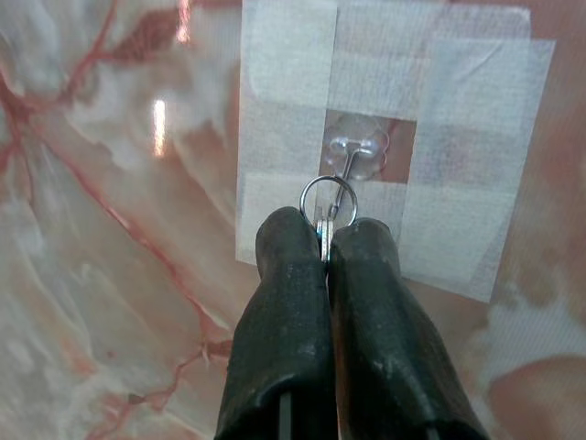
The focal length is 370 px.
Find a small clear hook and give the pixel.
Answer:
(356, 155)

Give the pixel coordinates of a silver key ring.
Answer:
(327, 200)

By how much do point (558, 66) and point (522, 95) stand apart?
0.41 inches

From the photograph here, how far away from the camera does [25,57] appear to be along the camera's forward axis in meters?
0.155

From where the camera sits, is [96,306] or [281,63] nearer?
[281,63]

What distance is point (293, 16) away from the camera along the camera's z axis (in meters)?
0.113

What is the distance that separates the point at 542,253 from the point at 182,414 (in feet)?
0.633

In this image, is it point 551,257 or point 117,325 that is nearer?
point 551,257

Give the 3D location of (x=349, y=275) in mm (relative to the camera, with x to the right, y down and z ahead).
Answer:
(10, 11, 70)

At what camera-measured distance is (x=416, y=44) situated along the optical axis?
0.345 feet

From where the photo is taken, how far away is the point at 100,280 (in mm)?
187

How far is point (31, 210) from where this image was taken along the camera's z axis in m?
0.187

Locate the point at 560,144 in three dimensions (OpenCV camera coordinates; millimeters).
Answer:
(75, -21, 103)

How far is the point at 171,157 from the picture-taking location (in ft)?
0.481

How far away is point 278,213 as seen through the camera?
4.30 inches

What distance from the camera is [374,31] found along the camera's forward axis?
0.107m

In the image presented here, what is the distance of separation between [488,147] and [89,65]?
0.150 m

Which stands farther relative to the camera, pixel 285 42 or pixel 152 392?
pixel 152 392

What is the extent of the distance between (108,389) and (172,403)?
47mm
